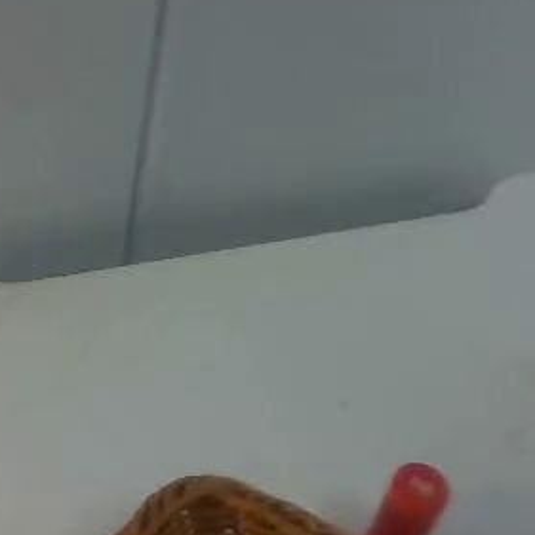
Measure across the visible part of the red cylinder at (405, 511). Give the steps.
Physical size ≈ 2.9 cm
Edges: (383, 499), (433, 526)
Size in pixels = √((433 - 383)² + (526 - 499)²) = 57 px
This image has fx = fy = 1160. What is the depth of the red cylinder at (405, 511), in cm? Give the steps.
Distance = focal length · physical size / size in pixels = 1160 · 2.9 / 57 = 59.0 cm
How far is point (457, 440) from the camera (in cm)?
69.0
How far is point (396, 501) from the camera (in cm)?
58.5
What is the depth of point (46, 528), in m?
0.60
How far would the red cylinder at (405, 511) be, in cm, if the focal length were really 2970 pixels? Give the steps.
Distance = focal length · physical size / size in pixels = 2970 · 2.9 / 57 = 151.1 cm
